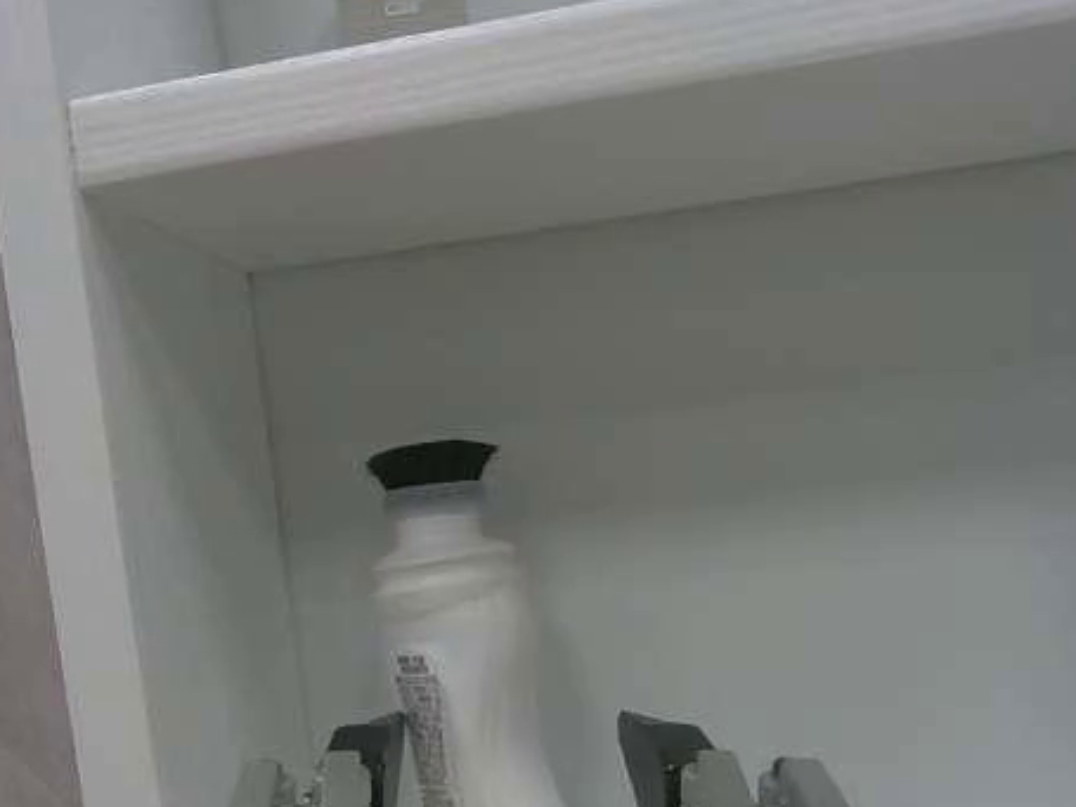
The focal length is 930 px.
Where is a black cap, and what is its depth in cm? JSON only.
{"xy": [433, 465], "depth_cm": 22.2}
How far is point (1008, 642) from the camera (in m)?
0.25
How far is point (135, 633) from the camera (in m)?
0.19
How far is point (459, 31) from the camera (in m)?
0.17
